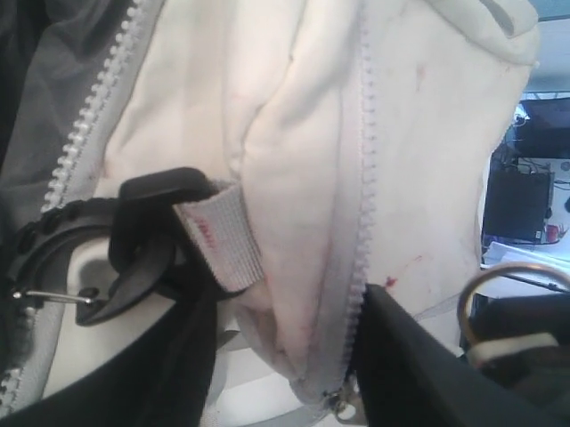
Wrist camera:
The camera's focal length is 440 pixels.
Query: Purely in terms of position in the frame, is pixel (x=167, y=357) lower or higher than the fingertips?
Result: lower
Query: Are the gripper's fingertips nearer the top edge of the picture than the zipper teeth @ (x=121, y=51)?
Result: no
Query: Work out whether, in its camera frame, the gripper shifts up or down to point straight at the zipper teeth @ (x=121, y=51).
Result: up
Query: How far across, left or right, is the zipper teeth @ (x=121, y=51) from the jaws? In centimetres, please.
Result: left 4.0
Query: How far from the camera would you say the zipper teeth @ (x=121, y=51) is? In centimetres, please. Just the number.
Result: 10.4
